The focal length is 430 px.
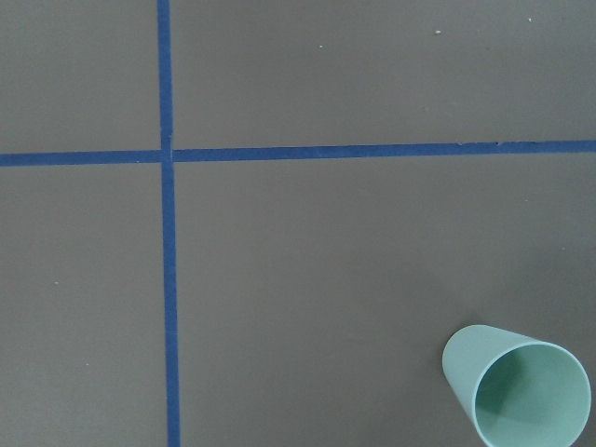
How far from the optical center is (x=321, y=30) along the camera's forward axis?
0.326 m

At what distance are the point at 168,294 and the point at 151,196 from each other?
75mm

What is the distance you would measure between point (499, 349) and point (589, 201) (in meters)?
0.155

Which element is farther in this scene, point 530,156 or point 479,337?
point 530,156

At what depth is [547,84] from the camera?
0.333m

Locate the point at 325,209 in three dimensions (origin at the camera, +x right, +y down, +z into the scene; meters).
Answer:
(0.021, -0.012, 0.328)

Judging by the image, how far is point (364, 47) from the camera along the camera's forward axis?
32.7 cm

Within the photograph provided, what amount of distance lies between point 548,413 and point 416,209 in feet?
0.545

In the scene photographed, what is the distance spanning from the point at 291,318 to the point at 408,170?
14.3 cm

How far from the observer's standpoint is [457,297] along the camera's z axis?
333 millimetres

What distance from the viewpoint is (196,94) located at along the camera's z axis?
0.323m

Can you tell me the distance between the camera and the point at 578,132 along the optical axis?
335 millimetres

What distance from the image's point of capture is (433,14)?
32.8cm

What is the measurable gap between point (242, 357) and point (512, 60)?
12.06 inches

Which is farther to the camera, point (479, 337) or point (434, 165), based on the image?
point (434, 165)

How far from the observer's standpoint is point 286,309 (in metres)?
0.328

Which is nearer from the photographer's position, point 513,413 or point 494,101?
point 513,413

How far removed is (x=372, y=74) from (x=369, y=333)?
0.198 meters

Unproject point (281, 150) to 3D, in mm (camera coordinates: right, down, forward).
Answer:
(-12, -57, 326)

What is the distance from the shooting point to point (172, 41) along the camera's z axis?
0.322 meters

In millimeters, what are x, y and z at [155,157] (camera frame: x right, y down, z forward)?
(-106, -51, 323)
